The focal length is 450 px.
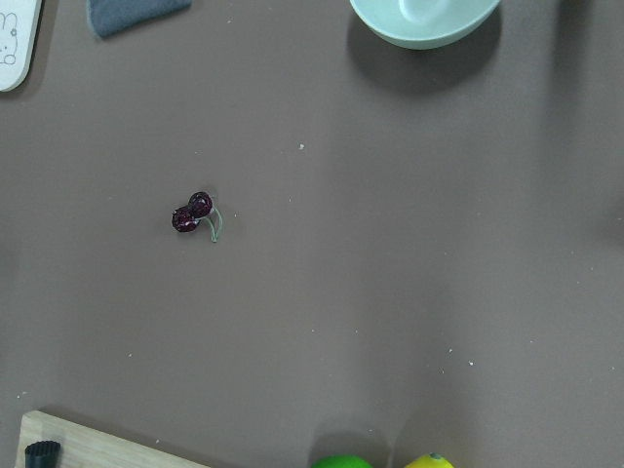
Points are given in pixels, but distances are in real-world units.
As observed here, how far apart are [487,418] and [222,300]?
26.0 centimetres

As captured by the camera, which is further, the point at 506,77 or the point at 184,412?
the point at 184,412

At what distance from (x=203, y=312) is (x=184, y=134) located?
0.185m

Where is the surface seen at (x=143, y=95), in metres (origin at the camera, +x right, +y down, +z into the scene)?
(-0.183, -0.149, 0.487)

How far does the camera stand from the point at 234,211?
0.449m

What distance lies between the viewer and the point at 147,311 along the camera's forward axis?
0.471m

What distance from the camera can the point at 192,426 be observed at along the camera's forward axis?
44.9cm

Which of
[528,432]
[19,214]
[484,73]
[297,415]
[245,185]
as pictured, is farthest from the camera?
[19,214]

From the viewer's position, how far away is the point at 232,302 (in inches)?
17.47

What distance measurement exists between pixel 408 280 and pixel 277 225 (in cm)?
13.3

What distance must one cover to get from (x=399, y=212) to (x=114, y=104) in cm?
33.4

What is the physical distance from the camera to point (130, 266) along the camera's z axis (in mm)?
480

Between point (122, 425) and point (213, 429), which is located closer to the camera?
point (213, 429)

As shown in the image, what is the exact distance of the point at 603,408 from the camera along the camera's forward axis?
0.350 metres

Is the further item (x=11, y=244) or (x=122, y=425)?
(x=11, y=244)

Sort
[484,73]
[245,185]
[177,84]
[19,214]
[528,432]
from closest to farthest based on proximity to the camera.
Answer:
[528,432] < [484,73] < [245,185] < [177,84] < [19,214]

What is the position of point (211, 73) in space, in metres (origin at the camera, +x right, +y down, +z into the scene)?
(-0.105, -0.164, 0.465)

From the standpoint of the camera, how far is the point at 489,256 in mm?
379

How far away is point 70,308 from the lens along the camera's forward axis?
19.65 inches

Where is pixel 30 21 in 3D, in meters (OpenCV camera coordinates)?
(-0.338, -0.252, 0.536)

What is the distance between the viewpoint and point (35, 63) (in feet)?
1.750

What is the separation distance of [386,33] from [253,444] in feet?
1.264

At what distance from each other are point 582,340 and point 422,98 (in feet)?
0.787
